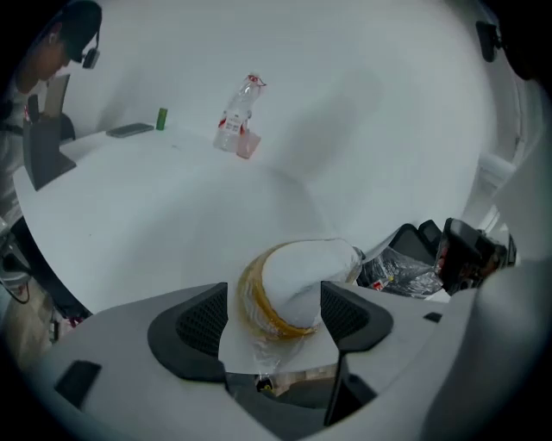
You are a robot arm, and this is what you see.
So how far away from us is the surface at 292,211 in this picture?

357 mm

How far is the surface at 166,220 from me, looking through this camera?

152 mm

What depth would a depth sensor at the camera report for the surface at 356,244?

846 mm

